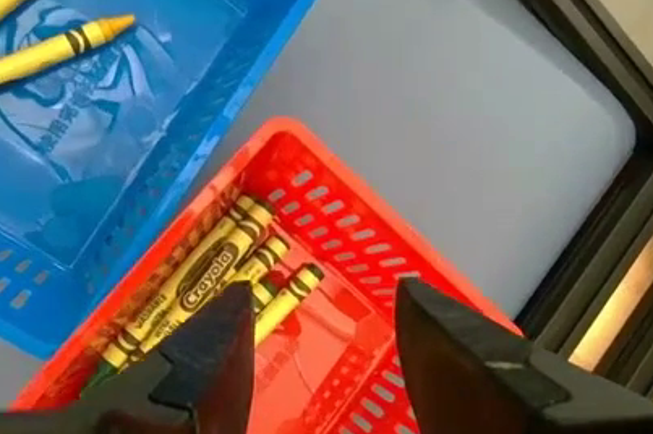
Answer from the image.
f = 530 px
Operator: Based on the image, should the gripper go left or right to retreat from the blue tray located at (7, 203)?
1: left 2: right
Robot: 2
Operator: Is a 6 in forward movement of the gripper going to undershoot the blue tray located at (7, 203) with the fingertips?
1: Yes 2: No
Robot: 2
